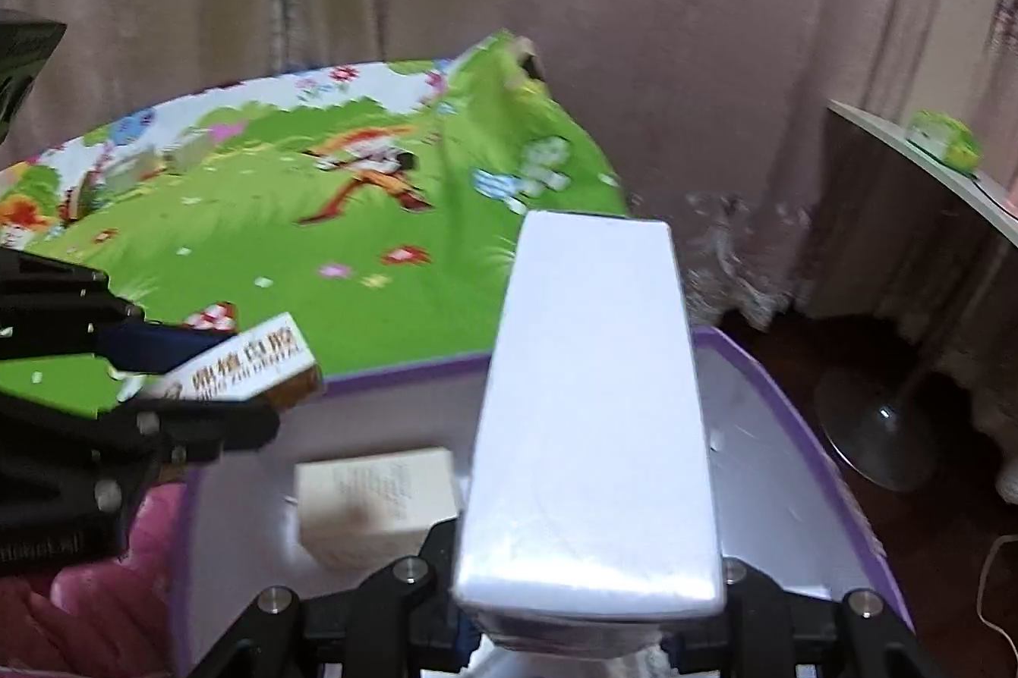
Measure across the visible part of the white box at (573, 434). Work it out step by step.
Real size ~ 3.6 cm
Opposite edges: (479, 426), (706, 447)
Apparent size = sqrt((706 - 479)**2 + (447 - 426)**2) = 228 px
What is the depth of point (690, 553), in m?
0.06
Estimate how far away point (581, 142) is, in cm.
34.5
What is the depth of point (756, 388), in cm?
26.3
